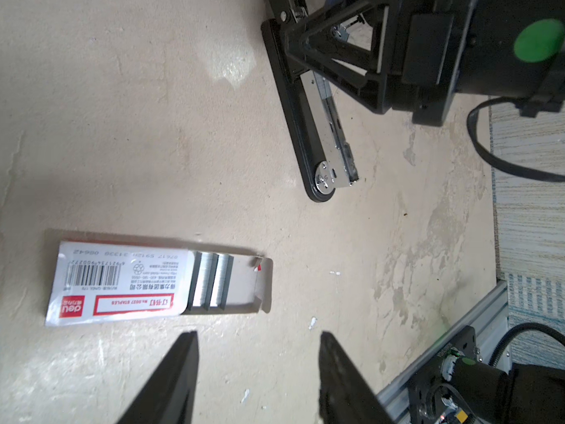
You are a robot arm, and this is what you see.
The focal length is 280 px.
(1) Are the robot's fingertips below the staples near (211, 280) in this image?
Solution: Yes.
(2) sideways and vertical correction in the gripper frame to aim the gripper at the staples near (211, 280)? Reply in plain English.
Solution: It's 0.030 metres left and 0.052 metres down.
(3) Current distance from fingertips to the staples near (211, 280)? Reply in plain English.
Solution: Around 0.104 metres to the staples near (211, 280).
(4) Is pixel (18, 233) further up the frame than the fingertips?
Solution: Yes.
